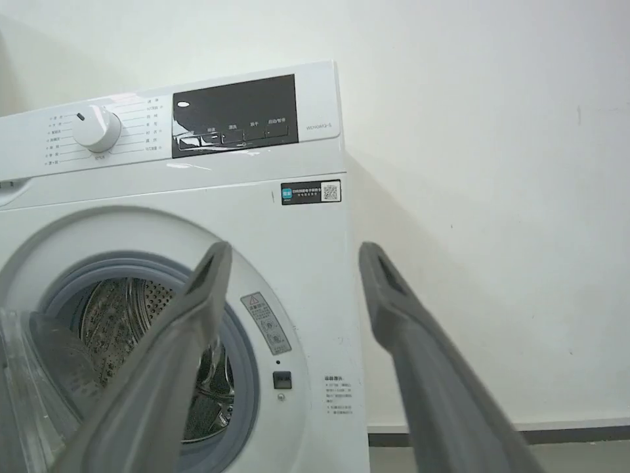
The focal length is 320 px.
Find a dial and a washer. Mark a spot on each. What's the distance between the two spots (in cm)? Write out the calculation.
Dial: at (96, 123), depth ≈ 38.8 cm
Washer: at (102, 184), depth ≈ 40.3 cm
Difference in the image plane ≈ 7.2 cm
Depth difference = 40.3 - 38.8 = 1.5 cm
Total distance = √(difference in the image plane² + depth difference²) = √(7.2² + 1.5²) = 7.4 cm
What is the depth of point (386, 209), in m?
0.828
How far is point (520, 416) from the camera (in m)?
0.826
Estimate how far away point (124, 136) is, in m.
0.396
